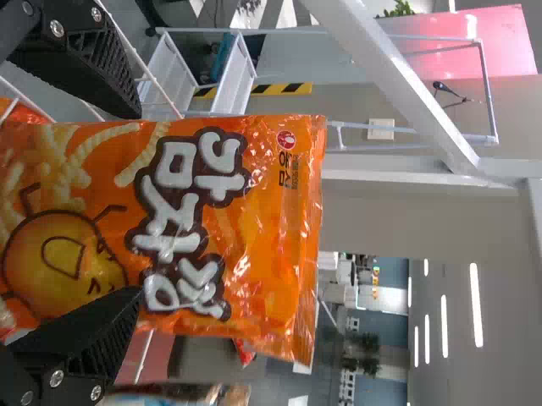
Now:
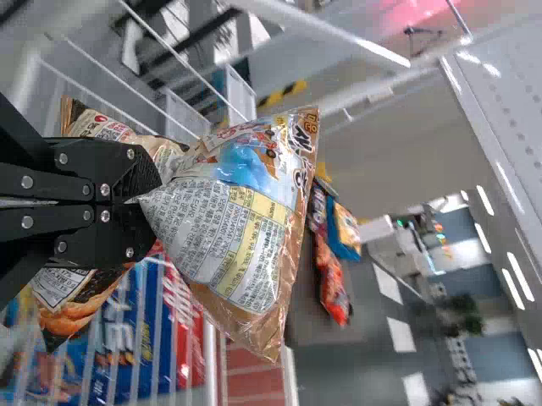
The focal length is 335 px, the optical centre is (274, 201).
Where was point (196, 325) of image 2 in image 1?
out of view
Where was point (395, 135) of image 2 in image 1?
[379, 183]
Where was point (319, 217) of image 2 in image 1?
hidden
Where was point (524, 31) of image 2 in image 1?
out of view
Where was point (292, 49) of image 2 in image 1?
[313, 47]
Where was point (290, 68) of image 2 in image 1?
[303, 66]
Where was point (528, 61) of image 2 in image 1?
out of view
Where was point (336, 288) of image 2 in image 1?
hidden
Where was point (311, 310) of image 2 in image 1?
[217, 343]
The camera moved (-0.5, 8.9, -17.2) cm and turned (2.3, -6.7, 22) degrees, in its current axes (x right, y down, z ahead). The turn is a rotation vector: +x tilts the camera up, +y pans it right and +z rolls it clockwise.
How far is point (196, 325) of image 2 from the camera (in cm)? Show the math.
Same point in image 1: out of view, so can't triangulate
Estimated depth ≈ 40.1 cm
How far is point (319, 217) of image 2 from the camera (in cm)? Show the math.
Same point in image 1: hidden, so can't triangulate
Estimated depth ≈ 139.2 cm
